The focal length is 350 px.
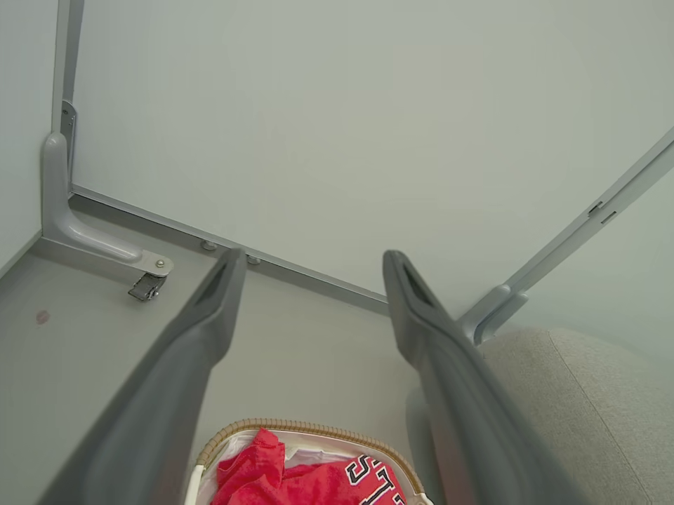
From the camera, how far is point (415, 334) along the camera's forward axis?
0.080m

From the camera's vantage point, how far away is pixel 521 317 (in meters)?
0.944

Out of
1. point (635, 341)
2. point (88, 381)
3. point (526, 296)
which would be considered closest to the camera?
point (88, 381)

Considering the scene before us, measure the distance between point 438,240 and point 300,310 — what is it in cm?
34.0

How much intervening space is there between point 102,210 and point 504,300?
95.7cm

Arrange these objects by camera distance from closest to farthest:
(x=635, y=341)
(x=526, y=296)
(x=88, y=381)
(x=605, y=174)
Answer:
(x=88, y=381), (x=605, y=174), (x=526, y=296), (x=635, y=341)

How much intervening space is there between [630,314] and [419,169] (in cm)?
79.4

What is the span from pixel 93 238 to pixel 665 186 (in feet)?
3.547

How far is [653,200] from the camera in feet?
2.397

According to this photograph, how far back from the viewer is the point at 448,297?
870 millimetres

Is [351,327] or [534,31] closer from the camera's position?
[534,31]

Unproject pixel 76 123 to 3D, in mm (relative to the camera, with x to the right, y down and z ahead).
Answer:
(-434, -217, 512)

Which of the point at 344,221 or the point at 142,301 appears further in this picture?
the point at 344,221

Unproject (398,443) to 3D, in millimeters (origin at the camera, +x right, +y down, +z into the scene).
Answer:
(116, 360, 659)

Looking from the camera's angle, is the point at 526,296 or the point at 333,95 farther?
the point at 526,296

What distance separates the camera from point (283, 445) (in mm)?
403

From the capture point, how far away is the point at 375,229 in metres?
0.717

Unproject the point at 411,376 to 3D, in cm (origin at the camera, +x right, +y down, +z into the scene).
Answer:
(16.9, 28.4, 80.3)

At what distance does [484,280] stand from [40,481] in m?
0.875

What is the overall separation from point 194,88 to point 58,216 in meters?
0.292

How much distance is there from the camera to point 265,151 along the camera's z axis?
583 millimetres

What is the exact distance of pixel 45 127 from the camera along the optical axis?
0.390 m

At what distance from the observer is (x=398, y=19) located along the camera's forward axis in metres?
0.474
